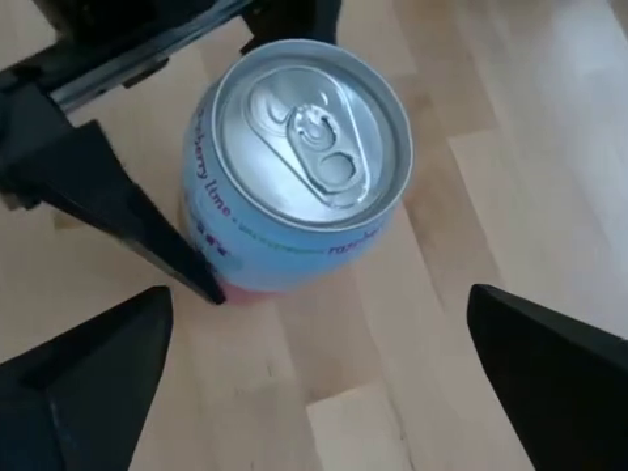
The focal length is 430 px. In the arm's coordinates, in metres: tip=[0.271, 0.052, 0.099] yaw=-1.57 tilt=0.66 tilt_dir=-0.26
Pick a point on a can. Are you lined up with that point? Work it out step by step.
Can: pixel (297, 172)
Going straight down, the gripper lands at: (255, 330)
Error right in the picture ≈ -0.006 m, ignoring height (the point only appears right of the landing spot because of the viewpoint)
Error up in the picture ≈ 0.035 m
Picture right, in the arm's axes = (cos(yaw), sin(yaw)) = (cos(-1.57), sin(-1.57)) = (0.001, -1.000)
Picture up, in the arm's axes = (-sin(yaw), cos(yaw)) = (1.000, 0.001)
Move = error right × picture right + error up × picture up = -0.006 × (0.001, -1.000) + 0.035 × (1.000, 0.001) = (0.035, 0.006) m
Target = tip + move = (0.271, 0.052) + (0.035, 0.006) = (0.306, 0.058) m
Distance to move = √(0.035² + 0.006²) = 0.036 m
Lined up (within 0.02 m)? 0.036 ≥ 0.02, so no
